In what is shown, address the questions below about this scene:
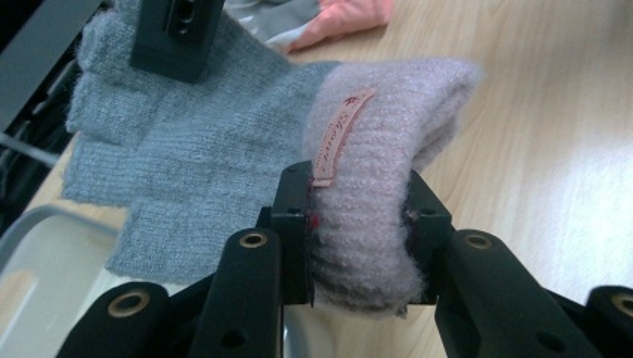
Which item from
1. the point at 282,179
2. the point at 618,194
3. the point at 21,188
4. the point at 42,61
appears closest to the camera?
the point at 282,179

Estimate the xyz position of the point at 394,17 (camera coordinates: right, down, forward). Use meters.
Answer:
(0.080, -0.165, 0.328)

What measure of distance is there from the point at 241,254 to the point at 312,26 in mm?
309

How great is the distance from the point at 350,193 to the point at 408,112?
0.091 ft

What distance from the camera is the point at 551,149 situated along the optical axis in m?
0.23

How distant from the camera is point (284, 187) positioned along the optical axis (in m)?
0.09

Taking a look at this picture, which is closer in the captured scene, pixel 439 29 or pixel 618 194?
pixel 618 194

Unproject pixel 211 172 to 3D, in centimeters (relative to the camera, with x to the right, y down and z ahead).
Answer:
(-3.8, -0.3, 11.7)

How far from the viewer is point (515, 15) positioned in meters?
0.28

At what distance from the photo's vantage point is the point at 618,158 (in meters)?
0.21

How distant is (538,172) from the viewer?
0.22 metres

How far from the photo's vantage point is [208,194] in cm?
11.6

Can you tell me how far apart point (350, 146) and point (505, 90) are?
0.23 metres

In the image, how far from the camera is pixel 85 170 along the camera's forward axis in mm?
114

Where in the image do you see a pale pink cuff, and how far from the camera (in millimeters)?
(388, 140), 87 millimeters

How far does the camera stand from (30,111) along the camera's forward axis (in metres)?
1.61

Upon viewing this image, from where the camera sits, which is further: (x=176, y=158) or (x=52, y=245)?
(x=52, y=245)

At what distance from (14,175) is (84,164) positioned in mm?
1856
